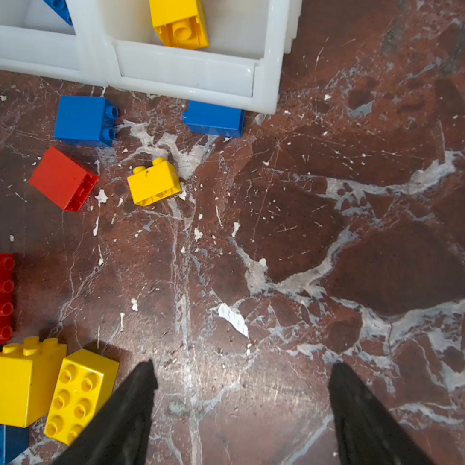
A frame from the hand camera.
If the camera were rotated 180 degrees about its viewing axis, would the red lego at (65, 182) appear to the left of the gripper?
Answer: no
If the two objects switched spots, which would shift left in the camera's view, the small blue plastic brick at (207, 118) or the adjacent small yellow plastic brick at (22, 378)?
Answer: the small blue plastic brick
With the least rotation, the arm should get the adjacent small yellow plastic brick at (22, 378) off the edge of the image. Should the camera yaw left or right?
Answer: right
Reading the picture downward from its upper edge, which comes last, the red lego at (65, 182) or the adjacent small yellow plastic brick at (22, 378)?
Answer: the adjacent small yellow plastic brick
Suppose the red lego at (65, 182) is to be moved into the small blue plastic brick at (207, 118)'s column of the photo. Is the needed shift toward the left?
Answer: no
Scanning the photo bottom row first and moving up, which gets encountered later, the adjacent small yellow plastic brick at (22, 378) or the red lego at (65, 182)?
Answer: the red lego
